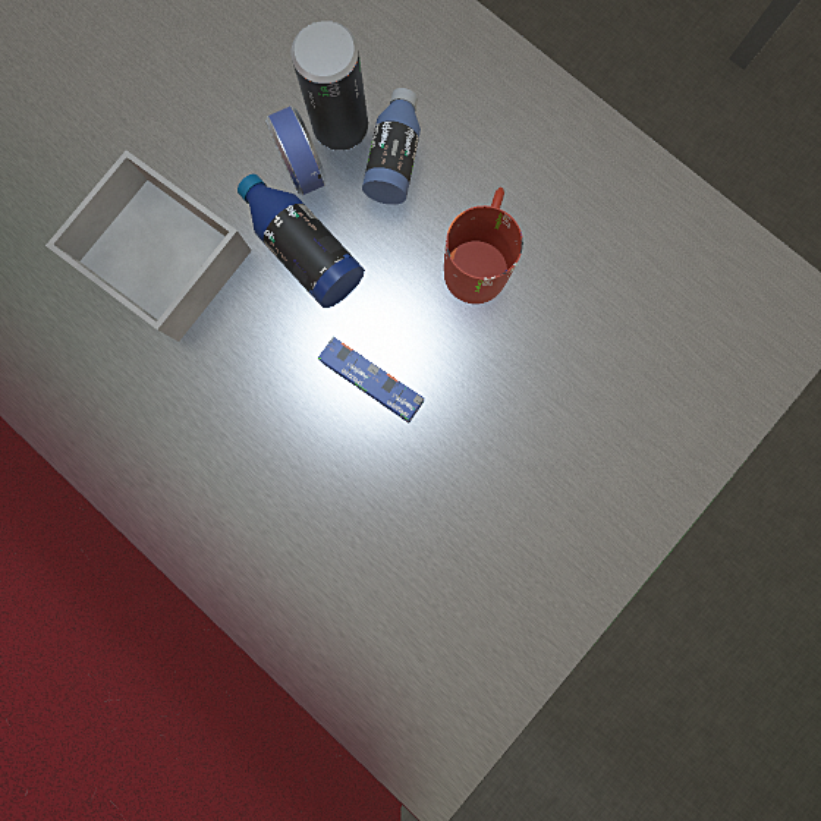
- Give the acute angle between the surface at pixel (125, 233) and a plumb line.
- ~90°
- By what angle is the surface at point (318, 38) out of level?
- ~0°
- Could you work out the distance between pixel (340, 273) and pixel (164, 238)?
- ~0.23 m
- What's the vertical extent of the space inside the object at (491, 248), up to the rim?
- ~0.08 m
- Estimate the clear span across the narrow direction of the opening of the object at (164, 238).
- ~0.12 m
